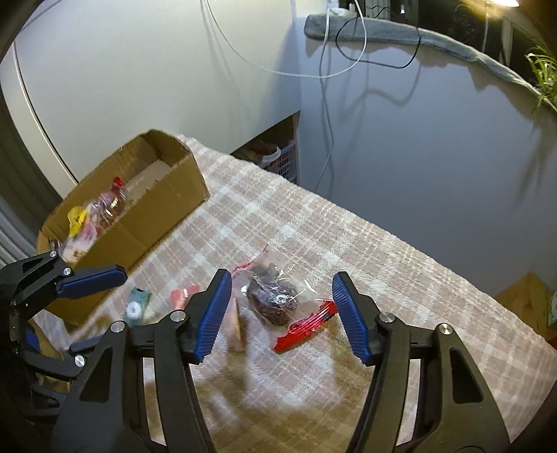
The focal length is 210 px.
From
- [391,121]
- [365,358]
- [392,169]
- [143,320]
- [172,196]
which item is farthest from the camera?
[392,169]

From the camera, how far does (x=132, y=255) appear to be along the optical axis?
189 mm

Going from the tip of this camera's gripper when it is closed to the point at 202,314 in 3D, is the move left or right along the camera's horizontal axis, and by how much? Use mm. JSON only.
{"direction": "left", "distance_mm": 33}

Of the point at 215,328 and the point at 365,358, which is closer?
the point at 365,358

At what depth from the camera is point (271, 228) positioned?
21.1 centimetres

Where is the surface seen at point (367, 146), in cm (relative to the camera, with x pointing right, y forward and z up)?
(25.9, 56.8, 21.5)

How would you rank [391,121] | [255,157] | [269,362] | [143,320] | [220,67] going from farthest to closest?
[255,157] → [391,121] → [220,67] → [143,320] → [269,362]

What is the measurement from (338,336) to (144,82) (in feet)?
1.50

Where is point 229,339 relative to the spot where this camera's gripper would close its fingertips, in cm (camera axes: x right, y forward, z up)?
(-3.9, 1.3, -5.4)

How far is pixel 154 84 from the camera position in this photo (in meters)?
0.28

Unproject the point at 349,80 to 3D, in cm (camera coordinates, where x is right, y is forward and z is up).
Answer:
(18.4, 45.8, 36.8)

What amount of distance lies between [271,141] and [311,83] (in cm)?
25.4

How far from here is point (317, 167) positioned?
30.77 inches

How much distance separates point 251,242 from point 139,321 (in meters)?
0.14

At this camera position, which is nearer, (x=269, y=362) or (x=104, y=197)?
(x=269, y=362)

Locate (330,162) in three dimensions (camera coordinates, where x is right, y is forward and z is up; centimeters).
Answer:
(17.8, 71.8, 20.1)

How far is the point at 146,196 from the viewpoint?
17.4 centimetres

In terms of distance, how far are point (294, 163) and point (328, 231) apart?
26.21 inches

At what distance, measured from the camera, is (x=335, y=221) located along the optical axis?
0.685 feet

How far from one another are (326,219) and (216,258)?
114mm

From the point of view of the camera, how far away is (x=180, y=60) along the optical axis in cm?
29.1

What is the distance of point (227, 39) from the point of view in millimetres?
325

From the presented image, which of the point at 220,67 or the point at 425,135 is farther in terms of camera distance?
the point at 425,135

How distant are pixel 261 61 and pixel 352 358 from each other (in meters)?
0.59

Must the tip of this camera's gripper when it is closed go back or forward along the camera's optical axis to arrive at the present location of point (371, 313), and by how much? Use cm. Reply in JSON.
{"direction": "back", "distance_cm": 5.1}

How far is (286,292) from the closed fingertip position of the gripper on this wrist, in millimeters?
24

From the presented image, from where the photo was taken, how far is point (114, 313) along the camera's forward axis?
0.532 feet
